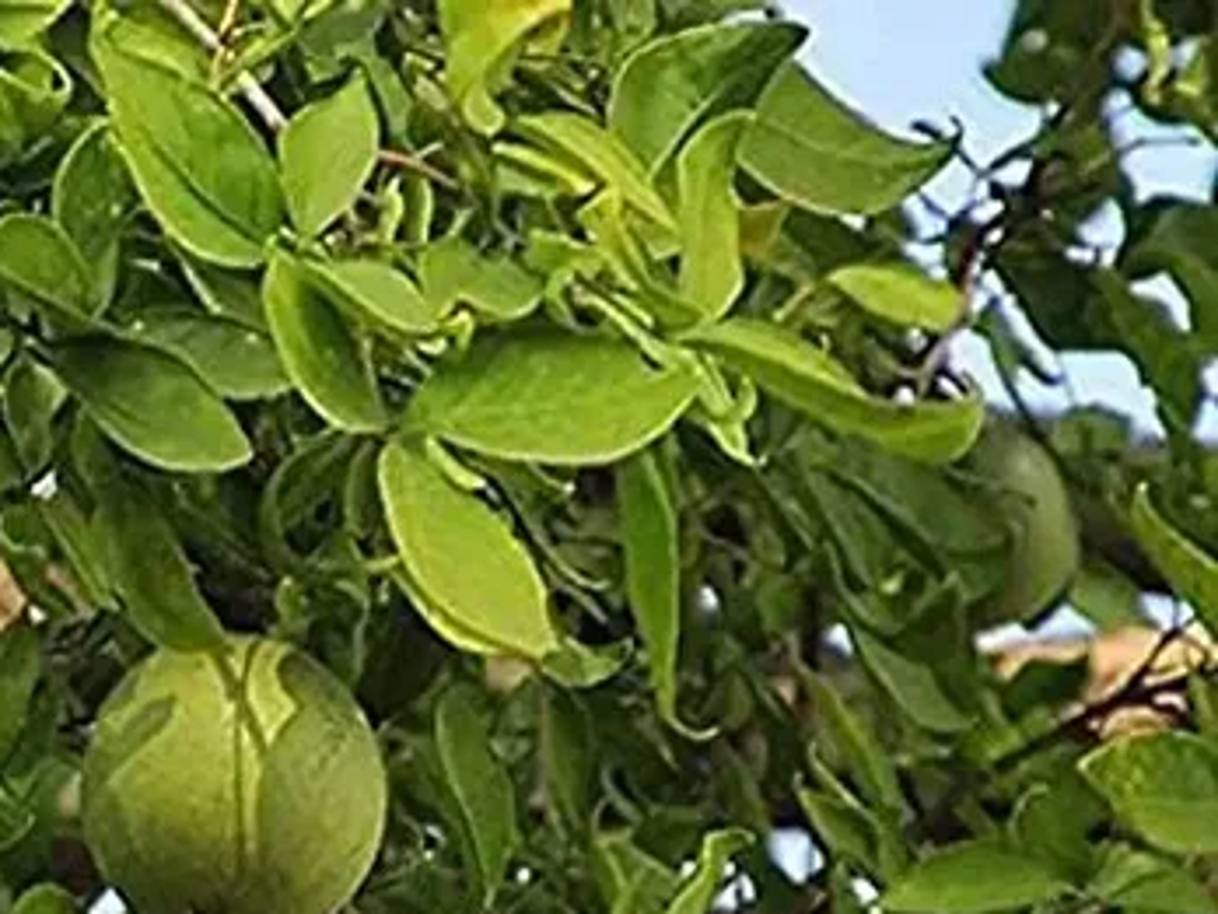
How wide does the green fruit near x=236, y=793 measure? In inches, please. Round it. I'd estimate 3in.
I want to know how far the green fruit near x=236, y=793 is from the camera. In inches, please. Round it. Close to 65in.
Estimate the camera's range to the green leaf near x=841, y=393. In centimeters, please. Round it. I'd say 151cm.
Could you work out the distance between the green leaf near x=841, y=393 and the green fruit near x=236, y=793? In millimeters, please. 218mm or so.
